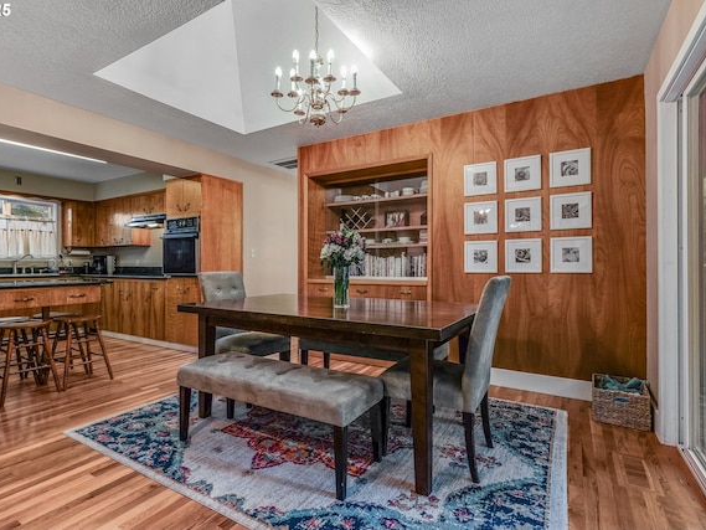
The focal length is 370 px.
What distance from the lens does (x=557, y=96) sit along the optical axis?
3096mm

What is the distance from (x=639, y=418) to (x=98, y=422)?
3.57 m

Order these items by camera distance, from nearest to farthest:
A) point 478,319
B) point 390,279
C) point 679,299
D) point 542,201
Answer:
point 478,319 → point 679,299 → point 542,201 → point 390,279

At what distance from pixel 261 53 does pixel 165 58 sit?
2.65 feet

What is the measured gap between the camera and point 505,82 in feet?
9.61

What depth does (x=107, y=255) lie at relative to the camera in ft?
21.6

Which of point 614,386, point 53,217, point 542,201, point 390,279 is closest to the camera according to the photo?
point 614,386

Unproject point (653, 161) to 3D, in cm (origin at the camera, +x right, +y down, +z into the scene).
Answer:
(198, -68, 247)

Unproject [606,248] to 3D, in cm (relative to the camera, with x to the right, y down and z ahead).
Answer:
(198, -13, 292)

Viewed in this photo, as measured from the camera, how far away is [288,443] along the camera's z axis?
7.29 feet

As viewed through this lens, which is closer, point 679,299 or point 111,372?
point 679,299

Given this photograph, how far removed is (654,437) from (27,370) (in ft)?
15.2

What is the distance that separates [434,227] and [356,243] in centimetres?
153

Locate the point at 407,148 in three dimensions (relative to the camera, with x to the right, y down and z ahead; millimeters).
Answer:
(560, -1196, 3825)

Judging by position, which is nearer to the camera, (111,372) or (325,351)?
(325,351)

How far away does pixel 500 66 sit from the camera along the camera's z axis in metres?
2.69

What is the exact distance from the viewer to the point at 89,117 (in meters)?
3.46

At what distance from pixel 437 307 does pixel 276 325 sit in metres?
1.07

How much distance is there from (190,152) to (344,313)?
11.1ft

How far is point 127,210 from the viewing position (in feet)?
19.9

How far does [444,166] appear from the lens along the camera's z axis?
143 inches

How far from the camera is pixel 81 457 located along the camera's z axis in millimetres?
2057

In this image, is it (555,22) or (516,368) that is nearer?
(555,22)
